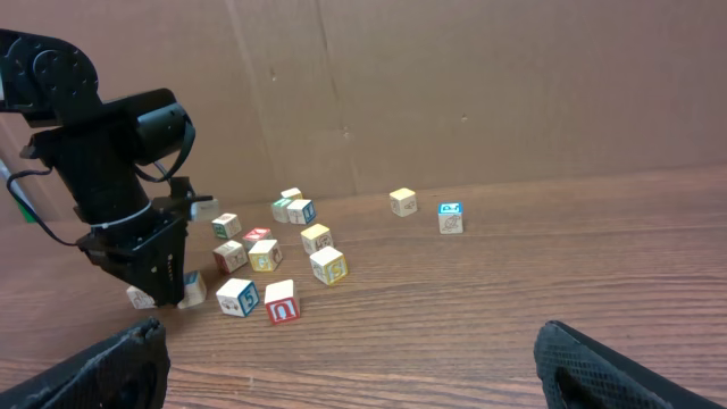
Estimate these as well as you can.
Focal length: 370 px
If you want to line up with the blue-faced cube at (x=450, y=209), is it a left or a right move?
Right.
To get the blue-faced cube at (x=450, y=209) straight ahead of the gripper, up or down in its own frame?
Down.
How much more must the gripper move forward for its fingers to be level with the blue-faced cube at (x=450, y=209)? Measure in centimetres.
36.2 cm.
